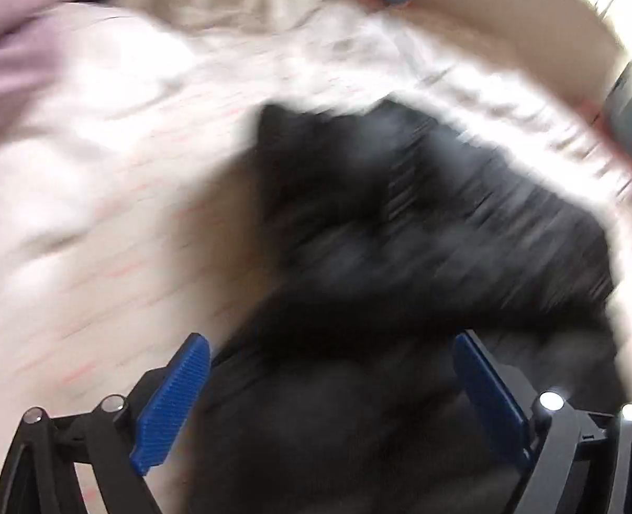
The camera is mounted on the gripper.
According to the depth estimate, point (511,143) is 20.7 in from the camera.
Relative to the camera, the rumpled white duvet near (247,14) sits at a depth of 16.6 in.
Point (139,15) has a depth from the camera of 10.7 in.
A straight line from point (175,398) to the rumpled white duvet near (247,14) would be 22.4 in long.
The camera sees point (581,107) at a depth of 34.0 in.
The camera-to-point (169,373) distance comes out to 3.3 in.
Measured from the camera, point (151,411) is 2.7 in away.
